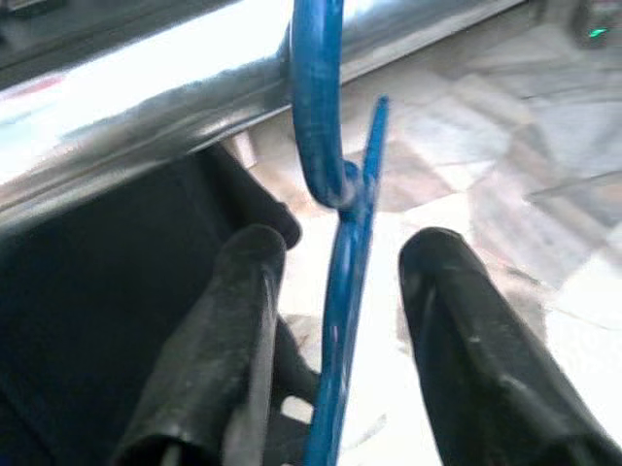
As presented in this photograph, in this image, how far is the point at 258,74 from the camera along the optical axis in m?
0.08

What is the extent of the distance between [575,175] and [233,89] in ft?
3.80

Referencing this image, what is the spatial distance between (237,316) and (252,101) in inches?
1.97

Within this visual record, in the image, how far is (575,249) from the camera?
0.89 m

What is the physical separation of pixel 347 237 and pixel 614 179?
45.80 inches

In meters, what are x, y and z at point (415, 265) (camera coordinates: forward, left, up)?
(0.095, -0.026, -0.007)

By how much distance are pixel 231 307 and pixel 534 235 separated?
101.6cm

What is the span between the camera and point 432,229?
10.5 cm

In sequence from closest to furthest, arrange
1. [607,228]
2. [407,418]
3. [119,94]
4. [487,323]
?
1. [487,323]
2. [119,94]
3. [407,418]
4. [607,228]

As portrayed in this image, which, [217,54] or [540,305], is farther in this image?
[540,305]

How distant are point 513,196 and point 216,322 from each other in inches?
42.20

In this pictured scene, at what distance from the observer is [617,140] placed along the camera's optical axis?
3.391 ft

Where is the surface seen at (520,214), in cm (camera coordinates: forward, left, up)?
(95.4, -52.2, 5.4)

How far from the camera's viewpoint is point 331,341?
10.0cm

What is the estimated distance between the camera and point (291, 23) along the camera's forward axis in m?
0.07

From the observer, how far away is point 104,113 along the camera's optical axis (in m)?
0.08

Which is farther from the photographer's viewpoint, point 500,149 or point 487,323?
point 500,149

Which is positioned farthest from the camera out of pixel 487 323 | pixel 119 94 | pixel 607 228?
pixel 607 228

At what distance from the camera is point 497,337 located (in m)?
0.06

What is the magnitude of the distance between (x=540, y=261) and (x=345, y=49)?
3.151ft

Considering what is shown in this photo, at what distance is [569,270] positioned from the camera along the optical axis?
86.7cm

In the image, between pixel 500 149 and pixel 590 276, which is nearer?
pixel 590 276

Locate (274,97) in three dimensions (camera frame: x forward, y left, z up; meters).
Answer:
(0.091, 0.008, 0.032)
